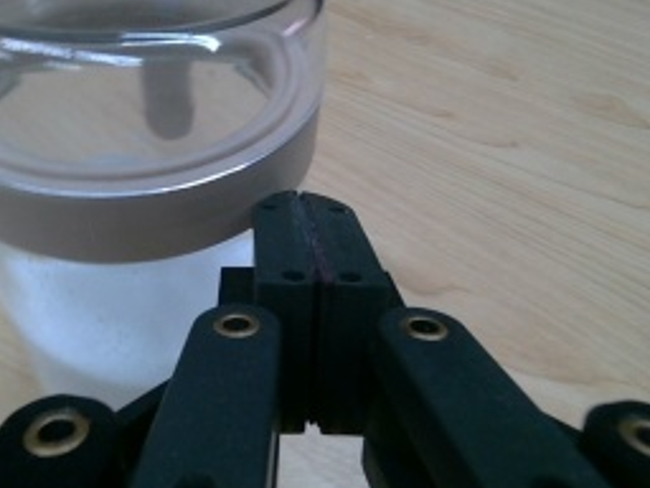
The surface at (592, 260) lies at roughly 221 millimeters from the camera.
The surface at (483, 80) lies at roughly 301 millimeters from the camera.
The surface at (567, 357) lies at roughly 189 millimeters from the camera.
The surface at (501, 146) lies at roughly 262 millimeters from the camera.
